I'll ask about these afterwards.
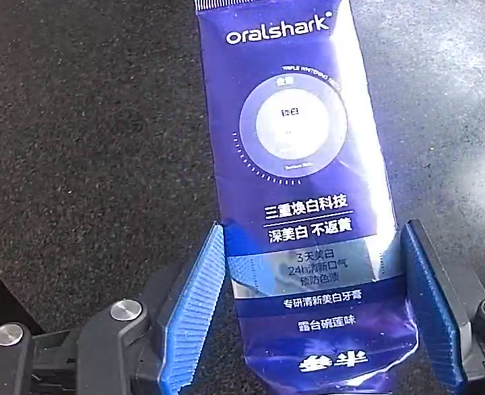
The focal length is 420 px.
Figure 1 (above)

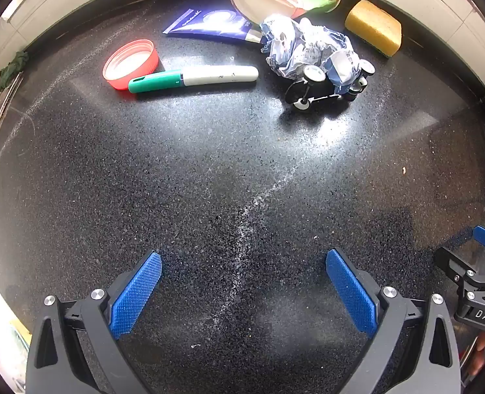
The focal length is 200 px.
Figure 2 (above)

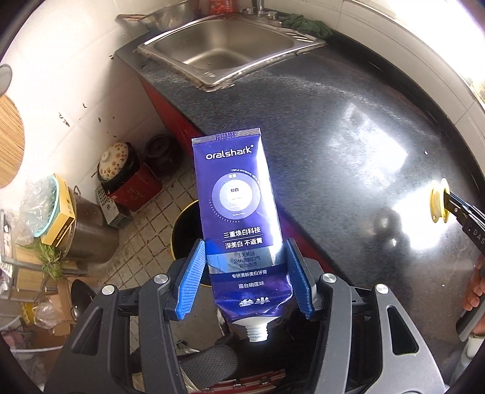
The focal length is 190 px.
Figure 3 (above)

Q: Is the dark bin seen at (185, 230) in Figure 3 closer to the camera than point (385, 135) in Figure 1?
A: no
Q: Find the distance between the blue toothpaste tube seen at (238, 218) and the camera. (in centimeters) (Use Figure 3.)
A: 11.7 centimeters
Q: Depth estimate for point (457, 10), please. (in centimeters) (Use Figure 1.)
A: 24.1 centimeters
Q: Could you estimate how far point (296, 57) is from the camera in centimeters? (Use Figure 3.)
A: 34.3 centimeters
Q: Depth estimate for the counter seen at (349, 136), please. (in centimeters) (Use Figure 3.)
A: 25.2 centimeters
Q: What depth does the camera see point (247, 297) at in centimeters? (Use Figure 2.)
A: 12.0 centimeters
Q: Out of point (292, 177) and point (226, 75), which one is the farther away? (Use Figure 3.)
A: point (226, 75)
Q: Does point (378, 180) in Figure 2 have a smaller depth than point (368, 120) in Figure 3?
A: yes
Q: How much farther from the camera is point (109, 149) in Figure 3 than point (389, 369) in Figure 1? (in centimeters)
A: 70.0 centimeters
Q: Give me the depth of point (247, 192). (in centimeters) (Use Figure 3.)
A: 12.1 centimeters
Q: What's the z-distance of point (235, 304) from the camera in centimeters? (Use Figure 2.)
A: 11.9 centimeters
